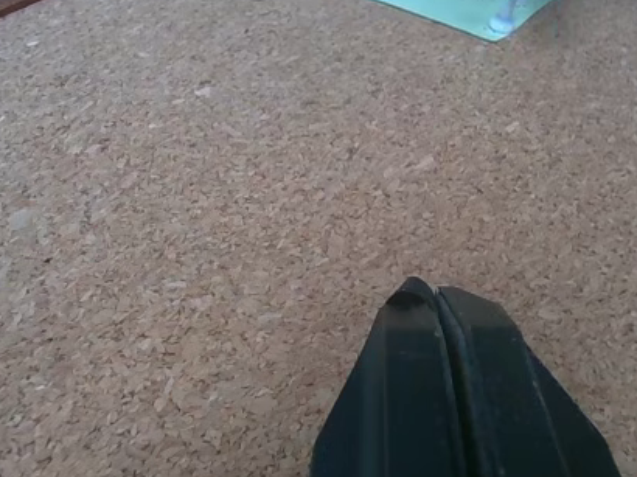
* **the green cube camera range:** not in the image
* **white pushpin (x, y):** column 511, row 5
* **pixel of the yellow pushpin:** not in frame
